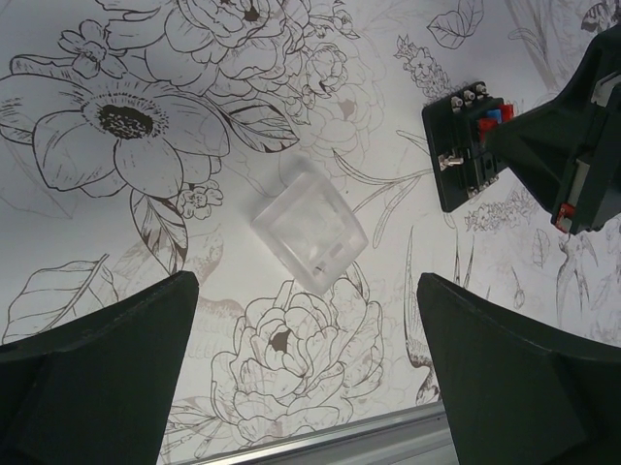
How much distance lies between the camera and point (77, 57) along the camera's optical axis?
0.16m

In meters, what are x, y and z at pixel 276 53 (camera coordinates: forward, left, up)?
(0.208, 0.019, 0.099)

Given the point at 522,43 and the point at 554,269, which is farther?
the point at 554,269

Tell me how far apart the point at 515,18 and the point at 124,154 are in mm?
322

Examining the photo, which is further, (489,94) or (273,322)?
(489,94)

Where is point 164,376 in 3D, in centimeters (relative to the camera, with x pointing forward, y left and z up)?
(11.7, 4.6, -4.4)

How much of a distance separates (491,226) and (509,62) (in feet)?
0.46

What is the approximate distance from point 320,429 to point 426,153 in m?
0.22

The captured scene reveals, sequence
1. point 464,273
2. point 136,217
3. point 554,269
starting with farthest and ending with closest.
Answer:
point 554,269 > point 464,273 > point 136,217

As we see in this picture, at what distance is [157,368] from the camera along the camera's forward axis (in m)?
0.11

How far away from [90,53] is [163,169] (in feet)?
0.19

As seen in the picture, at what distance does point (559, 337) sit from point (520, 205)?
323 mm

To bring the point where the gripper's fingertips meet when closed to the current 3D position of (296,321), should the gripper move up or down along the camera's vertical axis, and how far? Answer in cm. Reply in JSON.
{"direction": "down", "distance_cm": 3.9}

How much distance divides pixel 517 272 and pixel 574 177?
21.6 centimetres

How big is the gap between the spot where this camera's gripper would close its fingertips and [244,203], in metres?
0.08

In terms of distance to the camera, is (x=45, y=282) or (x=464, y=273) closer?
(x=45, y=282)

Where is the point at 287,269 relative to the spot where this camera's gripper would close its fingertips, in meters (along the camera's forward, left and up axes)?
(0.084, 0.008, -0.004)

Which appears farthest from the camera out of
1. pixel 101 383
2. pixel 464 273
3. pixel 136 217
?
pixel 464 273

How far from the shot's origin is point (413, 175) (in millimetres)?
280

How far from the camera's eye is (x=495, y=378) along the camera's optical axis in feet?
0.29

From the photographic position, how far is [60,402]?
6.9cm

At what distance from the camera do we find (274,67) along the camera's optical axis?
208 millimetres

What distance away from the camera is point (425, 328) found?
0.465 feet

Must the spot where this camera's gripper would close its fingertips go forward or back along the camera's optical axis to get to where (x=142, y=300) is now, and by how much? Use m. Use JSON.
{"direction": "back", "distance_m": 0.042}

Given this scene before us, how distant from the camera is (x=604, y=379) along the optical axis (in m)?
0.06

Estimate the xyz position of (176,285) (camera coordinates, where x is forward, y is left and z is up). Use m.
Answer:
(0.127, 0.045, -0.017)

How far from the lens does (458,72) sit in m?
0.29
